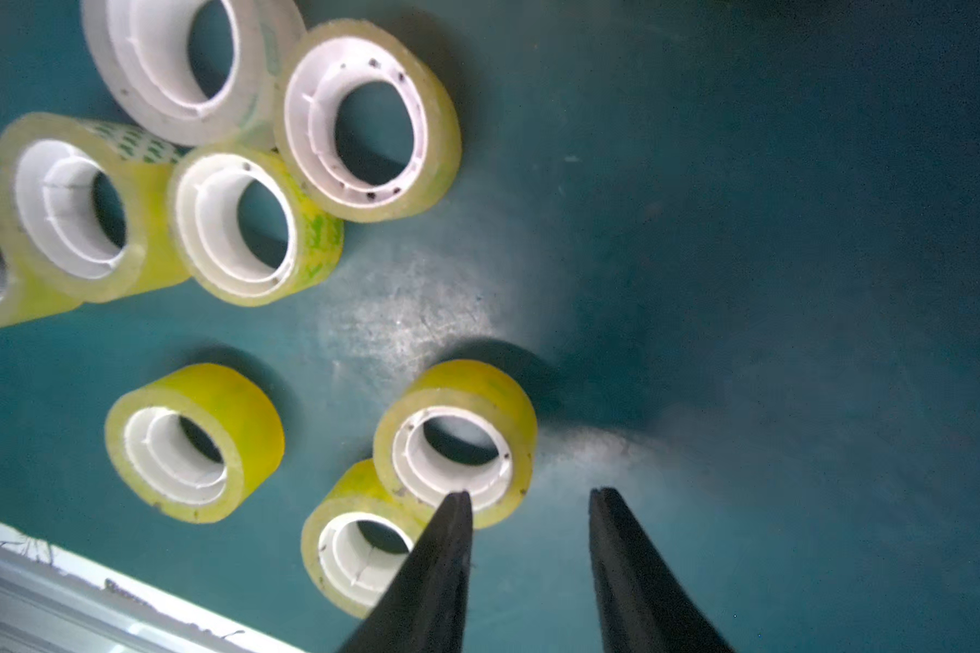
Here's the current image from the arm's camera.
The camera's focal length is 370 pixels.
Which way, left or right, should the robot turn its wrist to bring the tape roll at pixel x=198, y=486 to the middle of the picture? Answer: left
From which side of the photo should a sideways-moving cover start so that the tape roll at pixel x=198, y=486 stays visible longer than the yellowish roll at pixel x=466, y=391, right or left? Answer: right
